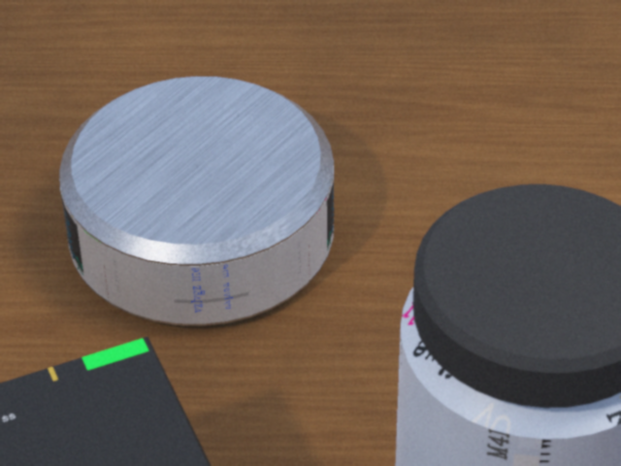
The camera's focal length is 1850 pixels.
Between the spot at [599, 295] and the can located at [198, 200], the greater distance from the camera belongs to the can located at [198, 200].
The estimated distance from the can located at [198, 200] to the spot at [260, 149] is 3 cm.
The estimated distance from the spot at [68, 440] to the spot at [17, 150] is 19 cm.
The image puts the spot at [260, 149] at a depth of 57 cm.
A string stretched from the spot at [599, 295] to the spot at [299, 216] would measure 18 cm.
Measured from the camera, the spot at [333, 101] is 64 cm away.
